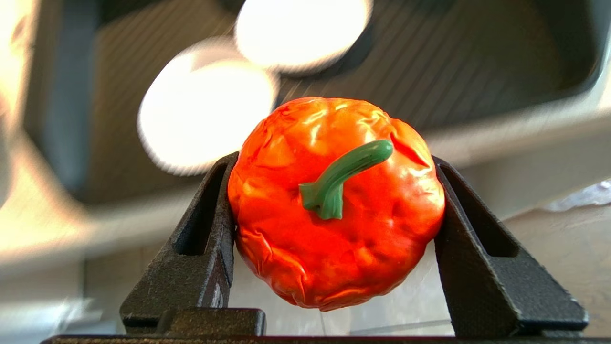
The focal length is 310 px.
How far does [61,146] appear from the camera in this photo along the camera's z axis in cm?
29.2

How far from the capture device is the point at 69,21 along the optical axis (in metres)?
0.33

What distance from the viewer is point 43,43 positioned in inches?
12.19

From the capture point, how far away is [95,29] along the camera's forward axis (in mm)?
345

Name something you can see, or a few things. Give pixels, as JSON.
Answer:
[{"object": "orange toy pepper", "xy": [334, 205]}]

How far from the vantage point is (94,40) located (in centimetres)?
34.3
